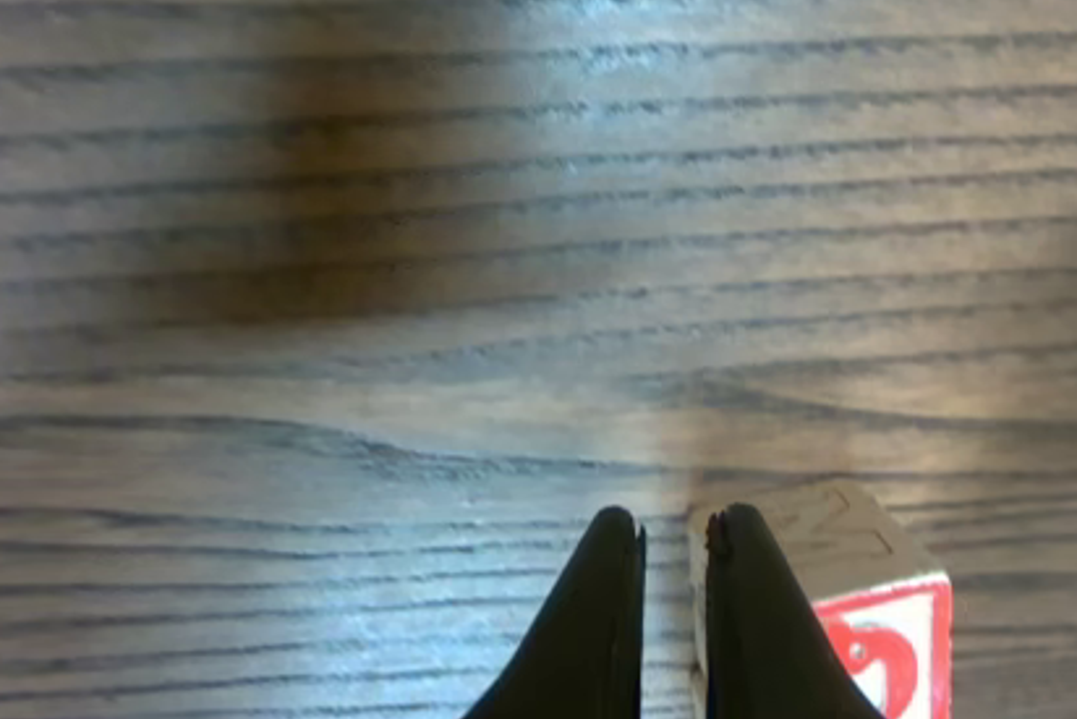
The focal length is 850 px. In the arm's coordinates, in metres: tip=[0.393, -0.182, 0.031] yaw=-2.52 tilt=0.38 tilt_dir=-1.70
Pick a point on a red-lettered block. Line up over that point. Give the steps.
Red-lettered block: pixel (879, 589)
Spot straight below the gripper: (596, 428)
Offset right in the picture ≈ 0.032 m
Offset up in the picture ≈ -0.014 m
Picture right, in the arm's axes = (cos(yaw), sin(yaw)) = (cos(-2.52), sin(-2.52)) = (-0.813, -0.582)
Picture up, in the arm's axes = (-sin(yaw), cos(yaw)) = (0.582, -0.813)
Move = offset right × picture right + offset up × picture up = 0.032 × (-0.813, -0.582) + (-0.014) × (0.582, -0.813) = (-0.034, -0.007) m
Goal = tip + move = (0.393, -0.182) + (-0.034, -0.007) = (0.359, -0.189) m
Distance to move = √((-0.034)² + (-0.007)²) = 0.035 m
Lined up already (within 0.02 m)? 0.035 ≥ 0.02, so no
